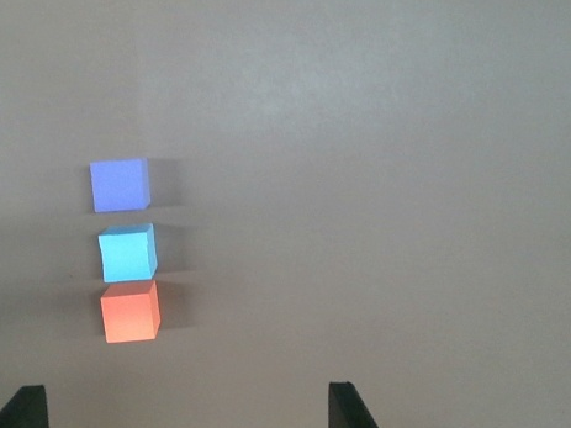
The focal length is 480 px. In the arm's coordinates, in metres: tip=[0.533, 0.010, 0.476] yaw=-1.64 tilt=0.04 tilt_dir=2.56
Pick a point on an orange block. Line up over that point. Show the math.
Orange block: pixel (131, 302)
Going straight down, the gripper lands at: (216, 207)
Error right in the image: about -0.107 m
Error up in the image: about -0.112 m
Image right, in the arm's axes = (cos(yaw), sin(yaw)) = (cos(-1.64), sin(-1.64)) = (-0.069, -0.998)
Image up, in the arm's axes = (-sin(yaw), cos(yaw)) = (0.998, -0.069)
Move = error right * image right + error up * image up = -0.107 * (-0.069, -0.998) + (-0.112) * (0.998, -0.069) = (-0.104, 0.115) m
Target = tip + move = (0.533, 0.010) + (-0.104, 0.115) = (0.429, 0.125) m
Length of the move = sqrt((-0.104)^2 + 0.115^2) = 0.155 m
Already lined up (within 0.02 m)? 0.155 >= 0.02, so no
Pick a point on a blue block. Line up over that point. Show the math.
Blue block: pixel (127, 247)
Going straight down, the gripper lands at: (216, 207)
Error right in the image: about -0.108 m
Error up in the image: about -0.041 m
Image right, in the arm's axes = (cos(yaw), sin(yaw)) = (cos(-1.64), sin(-1.64)) = (-0.069, -0.998)
Image up, in the arm's axes = (-sin(yaw), cos(yaw)) = (0.998, -0.069)
Move = error right * image right + error up * image up = -0.108 * (-0.069, -0.998) + (-0.041) * (0.998, -0.069) = (-0.033, 0.111) m
Target = tip + move = (0.533, 0.010) + (-0.033, 0.111) = (0.500, 0.121) m
Length of the move = sqrt((-0.033)^2 + 0.111^2) = 0.116 m
Already lined up (within 0.02 m)? 0.116 >= 0.02, so no
